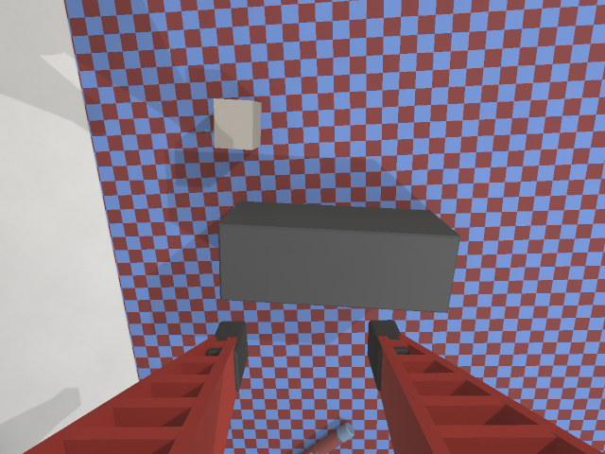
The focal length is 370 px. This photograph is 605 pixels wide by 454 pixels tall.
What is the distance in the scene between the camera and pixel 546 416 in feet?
0.91

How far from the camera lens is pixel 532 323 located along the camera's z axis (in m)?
0.26

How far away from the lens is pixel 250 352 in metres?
0.27

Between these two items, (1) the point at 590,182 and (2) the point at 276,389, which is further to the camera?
(2) the point at 276,389

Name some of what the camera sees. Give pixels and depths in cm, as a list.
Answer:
- block (337, 256): 18.9 cm

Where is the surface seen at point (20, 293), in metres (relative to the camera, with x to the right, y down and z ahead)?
(-0.206, 0.049, 0.269)

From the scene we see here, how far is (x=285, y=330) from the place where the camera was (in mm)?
267

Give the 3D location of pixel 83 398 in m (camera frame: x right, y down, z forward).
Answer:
(-0.174, 0.136, 0.293)

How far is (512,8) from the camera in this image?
0.20 meters

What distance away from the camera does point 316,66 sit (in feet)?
0.71

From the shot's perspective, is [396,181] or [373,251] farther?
[396,181]

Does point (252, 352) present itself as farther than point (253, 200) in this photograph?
Yes

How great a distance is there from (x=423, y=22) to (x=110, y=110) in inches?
7.59

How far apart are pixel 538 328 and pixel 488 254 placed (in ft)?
0.22

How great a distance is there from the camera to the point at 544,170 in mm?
227

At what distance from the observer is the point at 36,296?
0.884 ft

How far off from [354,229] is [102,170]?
16.9 centimetres

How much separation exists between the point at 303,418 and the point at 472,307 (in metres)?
0.15
